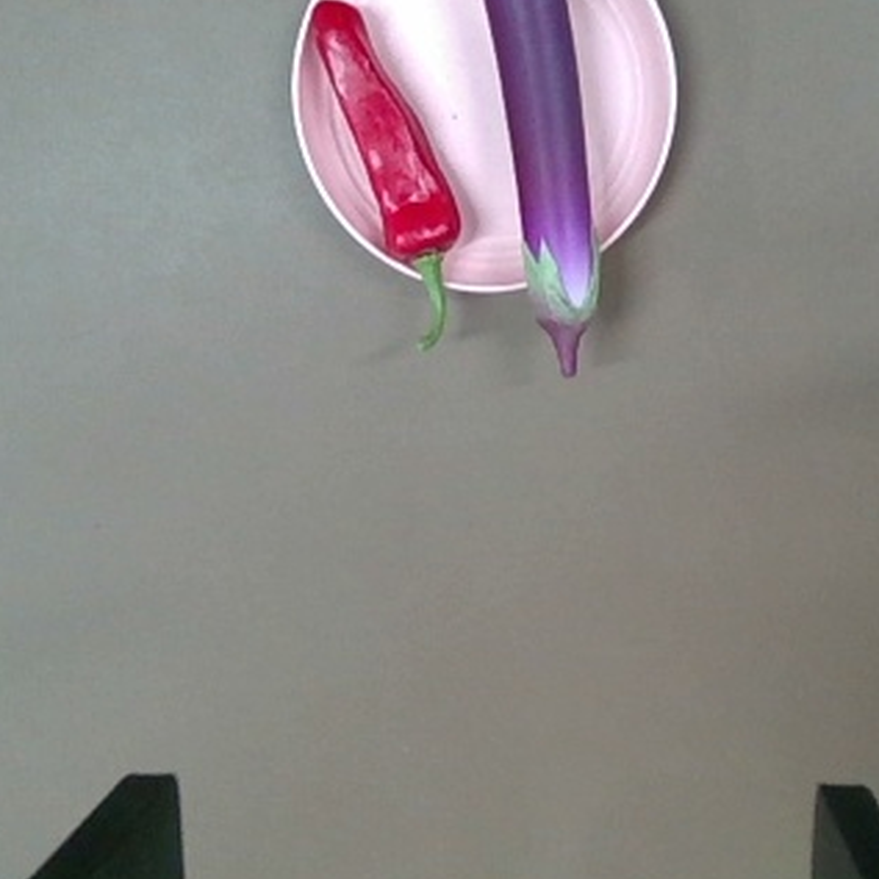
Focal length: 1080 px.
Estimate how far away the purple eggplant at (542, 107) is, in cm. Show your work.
True span ≈ 3.8 cm
Opposite edges: (505, 114), (581, 101)
Span in pixels = √((581 - 505)² + (114 - 101)²) = 77 px
Depth = focal length × true span / span in pixels = 1080 × 3.8 / 77 = 53.3 cm
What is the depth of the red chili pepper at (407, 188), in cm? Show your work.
True span ≈ 15.4 cm
Opposite edges: (343, 2), (445, 295)
Span in pixels = √((445 - 343)² + (295 - 2)²) = 310 px
Depth = focal length × true span / span in pixels = 1080 × 15.4 / 310 = 53.7 cm
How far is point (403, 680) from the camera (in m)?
0.664
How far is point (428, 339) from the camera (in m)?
0.568
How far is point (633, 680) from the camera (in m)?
0.655
